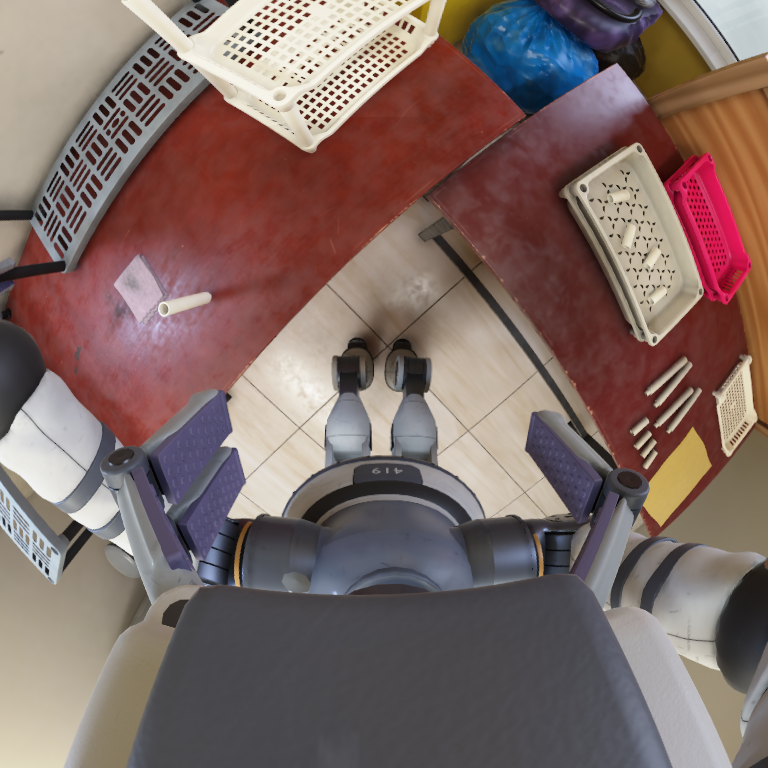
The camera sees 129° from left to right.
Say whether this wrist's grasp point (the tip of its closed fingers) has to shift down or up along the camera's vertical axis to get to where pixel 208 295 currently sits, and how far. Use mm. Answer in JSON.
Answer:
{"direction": "up", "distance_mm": 154}

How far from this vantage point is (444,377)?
1.32 m

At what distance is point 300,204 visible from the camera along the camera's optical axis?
0.43 m

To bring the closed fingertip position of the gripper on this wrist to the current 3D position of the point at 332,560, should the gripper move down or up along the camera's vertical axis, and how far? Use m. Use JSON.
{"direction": "down", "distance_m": 0.144}

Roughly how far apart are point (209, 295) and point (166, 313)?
0.11 metres

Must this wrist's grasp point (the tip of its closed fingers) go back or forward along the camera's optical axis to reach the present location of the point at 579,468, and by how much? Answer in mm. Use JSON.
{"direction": "back", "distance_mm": 39}

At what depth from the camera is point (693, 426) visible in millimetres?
644

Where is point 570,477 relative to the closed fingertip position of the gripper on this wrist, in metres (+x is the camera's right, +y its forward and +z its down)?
(0.062, -0.035, 0.009)

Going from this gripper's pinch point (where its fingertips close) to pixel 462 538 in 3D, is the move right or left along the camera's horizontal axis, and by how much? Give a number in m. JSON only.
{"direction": "right", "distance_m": 0.083}

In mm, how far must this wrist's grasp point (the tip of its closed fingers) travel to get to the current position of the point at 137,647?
110

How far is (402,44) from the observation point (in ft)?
1.11

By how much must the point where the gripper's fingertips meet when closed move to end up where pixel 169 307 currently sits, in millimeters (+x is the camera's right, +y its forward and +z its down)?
(-261, 220, -114)

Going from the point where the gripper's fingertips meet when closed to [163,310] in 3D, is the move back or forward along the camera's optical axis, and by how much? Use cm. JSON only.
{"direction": "forward", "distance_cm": 22.8}

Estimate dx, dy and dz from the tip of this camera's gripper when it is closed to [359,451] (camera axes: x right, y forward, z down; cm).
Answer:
(-5.3, 60.9, 12.8)

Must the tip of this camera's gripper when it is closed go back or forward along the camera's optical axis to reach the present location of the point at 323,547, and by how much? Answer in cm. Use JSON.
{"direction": "forward", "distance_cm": 17.5}

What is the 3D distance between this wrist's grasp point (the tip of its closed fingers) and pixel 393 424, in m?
0.66

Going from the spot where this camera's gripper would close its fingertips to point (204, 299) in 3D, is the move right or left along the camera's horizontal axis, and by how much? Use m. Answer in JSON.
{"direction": "left", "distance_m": 0.263}

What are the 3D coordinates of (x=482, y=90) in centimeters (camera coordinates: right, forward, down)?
(15.1, 36.8, -44.9)
